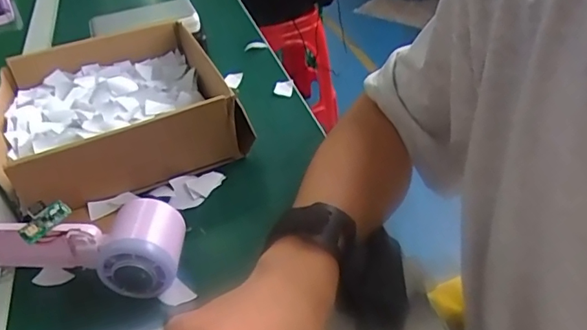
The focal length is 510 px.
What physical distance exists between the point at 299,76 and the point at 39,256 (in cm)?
140.4

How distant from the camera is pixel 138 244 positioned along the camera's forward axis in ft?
1.14

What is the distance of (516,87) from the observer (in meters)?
0.30

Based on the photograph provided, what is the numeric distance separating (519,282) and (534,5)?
15.8 centimetres

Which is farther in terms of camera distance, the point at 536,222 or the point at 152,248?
the point at 152,248

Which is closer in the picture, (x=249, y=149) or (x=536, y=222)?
(x=536, y=222)

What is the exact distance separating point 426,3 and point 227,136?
231.6 cm

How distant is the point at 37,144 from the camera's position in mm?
455

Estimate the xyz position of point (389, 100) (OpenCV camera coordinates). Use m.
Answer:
(0.076, -0.051, 0.410)

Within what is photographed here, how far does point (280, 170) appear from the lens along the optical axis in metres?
0.49

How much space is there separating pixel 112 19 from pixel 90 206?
0.31 m

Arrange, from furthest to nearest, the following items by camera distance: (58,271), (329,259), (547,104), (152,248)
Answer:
1. (58,271)
2. (152,248)
3. (329,259)
4. (547,104)

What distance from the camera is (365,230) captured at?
0.39 meters

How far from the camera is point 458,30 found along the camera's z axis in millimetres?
332

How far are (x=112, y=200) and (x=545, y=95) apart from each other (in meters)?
0.36

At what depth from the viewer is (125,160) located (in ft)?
1.44

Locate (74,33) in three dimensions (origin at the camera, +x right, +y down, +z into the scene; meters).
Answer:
(-0.506, -0.304, 1.141)

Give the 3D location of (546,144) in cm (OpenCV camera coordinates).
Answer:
(13.4, -1.1, 27.8)

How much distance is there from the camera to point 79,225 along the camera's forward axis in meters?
0.37

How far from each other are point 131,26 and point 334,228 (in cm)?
49.2

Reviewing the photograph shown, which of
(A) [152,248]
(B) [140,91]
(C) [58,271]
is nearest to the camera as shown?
(A) [152,248]

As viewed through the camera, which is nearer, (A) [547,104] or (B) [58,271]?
(A) [547,104]

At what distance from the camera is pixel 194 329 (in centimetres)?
24.1
